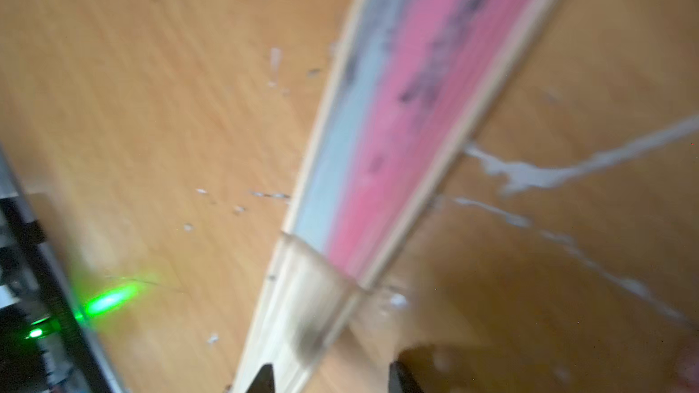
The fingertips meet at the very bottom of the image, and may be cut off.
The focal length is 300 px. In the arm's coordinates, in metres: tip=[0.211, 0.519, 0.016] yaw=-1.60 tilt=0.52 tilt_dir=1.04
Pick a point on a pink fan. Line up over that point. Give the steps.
Pink fan: at (416, 96)
Where the gripper would land: (339, 356)
Gap right in the picture: about 0.021 m
Gap up in the picture: about 0.080 m
Picture right, in the arm's axes = (cos(yaw), sin(yaw)) = (cos(-1.60), sin(-1.60)) = (-0.029, -1.000)
Picture up, in the arm's axes = (-sin(yaw), cos(yaw)) = (1.000, -0.029)
Move = gap right * picture right + gap up * picture up = 0.021 * (-0.029, -1.000) + 0.080 * (1.000, -0.029) = (0.079, -0.023) m
Target = tip + move = (0.211, 0.519) + (0.079, -0.023) = (0.290, 0.496) m
Distance to move = sqrt(0.079^2 + (-0.023)^2) = 0.082 m
Already lined up (within 0.02 m)? 0.082 >= 0.02, so no
